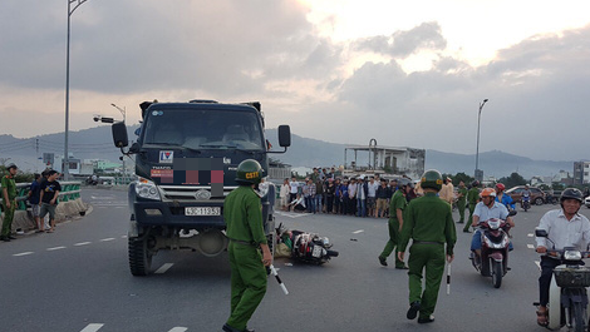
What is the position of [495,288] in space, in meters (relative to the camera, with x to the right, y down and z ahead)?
(3.19, 1.97, 9.54)

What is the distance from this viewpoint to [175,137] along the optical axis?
9.45 m

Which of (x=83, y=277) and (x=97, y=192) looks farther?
(x=97, y=192)

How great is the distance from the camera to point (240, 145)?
9.47 meters

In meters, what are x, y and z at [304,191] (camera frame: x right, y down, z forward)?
(0.45, 1.24, 29.25)

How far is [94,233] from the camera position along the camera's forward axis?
16.2 meters

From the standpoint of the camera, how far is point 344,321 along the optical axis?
6.82 meters

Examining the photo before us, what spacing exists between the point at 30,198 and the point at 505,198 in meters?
12.1

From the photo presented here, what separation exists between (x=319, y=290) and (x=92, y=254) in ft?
17.6

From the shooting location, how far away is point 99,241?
1428cm

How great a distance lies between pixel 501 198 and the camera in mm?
14478

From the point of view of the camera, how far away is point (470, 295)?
889 cm

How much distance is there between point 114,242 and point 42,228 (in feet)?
10.6

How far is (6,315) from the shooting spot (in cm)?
652

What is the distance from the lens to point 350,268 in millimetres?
11065

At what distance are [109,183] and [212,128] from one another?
6925 centimetres

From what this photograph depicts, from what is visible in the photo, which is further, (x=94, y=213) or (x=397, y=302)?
(x=94, y=213)

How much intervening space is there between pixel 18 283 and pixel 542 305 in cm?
702

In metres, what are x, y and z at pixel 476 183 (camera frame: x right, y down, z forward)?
(6.07, 0.59, 20.10)

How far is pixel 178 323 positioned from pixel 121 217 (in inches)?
691

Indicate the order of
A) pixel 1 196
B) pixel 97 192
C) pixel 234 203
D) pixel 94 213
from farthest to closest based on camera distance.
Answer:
pixel 97 192 → pixel 94 213 → pixel 1 196 → pixel 234 203

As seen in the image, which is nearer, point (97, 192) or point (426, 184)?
point (426, 184)

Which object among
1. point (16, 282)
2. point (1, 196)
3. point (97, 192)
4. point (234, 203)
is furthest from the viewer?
point (97, 192)
